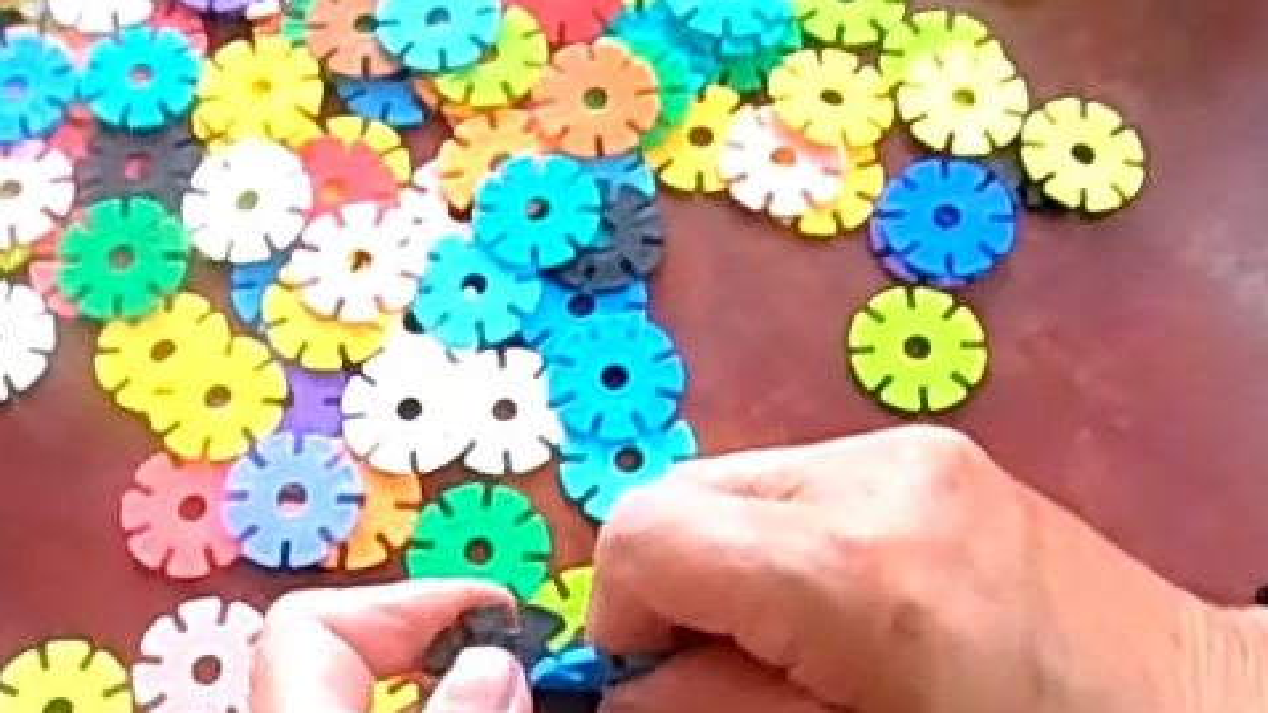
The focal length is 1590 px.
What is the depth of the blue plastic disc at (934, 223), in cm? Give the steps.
Opposite edges: (870, 223), (1017, 223)
Physical size ≈ 3.7 cm
Apparent size = 1017 − 870 = 147 px
Distance from the camera = focal length × physical size ÷ apparent size = 1590 × 3.7 ÷ 147 = 40.0 cm
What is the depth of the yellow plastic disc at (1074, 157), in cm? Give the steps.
Opposite edges: (1017, 155), (1146, 155)
Physical size ≈ 3.4 cm
Apparent size = 1146 − 1017 = 129 px
Distance from the camera = focal length × physical size ÷ apparent size = 1590 × 3.4 ÷ 129 = 41.9 cm
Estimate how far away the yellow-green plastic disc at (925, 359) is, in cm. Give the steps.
Opposite edges: (845, 351), (988, 351)
Physical size ≈ 3.5 cm
Apparent size = 988 − 845 = 143 px
Distance from the camera = focal length × physical size ÷ apparent size = 1590 × 3.5 ÷ 143 = 38.9 cm
